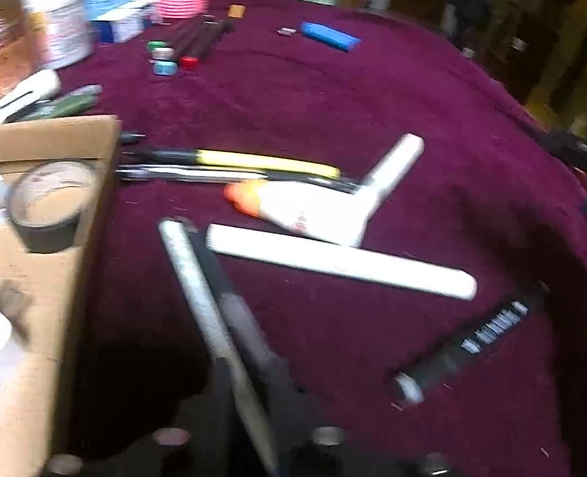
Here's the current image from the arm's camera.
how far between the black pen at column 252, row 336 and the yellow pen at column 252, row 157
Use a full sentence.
In the real scene, the black pen at column 252, row 336 and the yellow pen at column 252, row 157 are separated by 119 millimeters, point to point.
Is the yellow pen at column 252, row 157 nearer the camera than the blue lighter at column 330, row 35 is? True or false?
True
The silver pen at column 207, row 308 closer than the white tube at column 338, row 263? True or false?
True
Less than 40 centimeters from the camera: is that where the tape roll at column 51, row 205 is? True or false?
True
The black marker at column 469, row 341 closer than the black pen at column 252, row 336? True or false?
False
